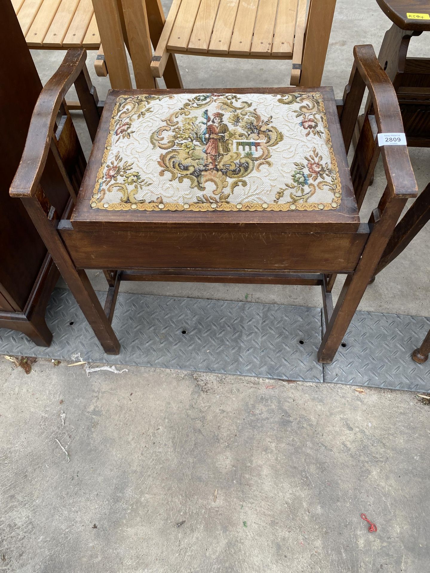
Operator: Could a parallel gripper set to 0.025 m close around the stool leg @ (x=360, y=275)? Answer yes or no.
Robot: No.
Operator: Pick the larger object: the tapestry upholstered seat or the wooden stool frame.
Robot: The wooden stool frame.
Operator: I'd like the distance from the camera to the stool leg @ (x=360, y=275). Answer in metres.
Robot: Approx. 1.096 m.
